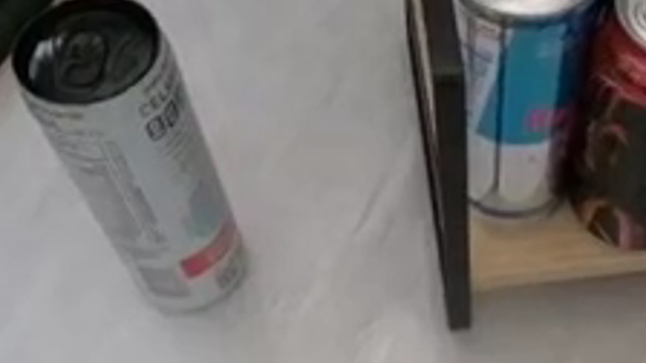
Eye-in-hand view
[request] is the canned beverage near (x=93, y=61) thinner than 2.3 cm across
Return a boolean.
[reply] False
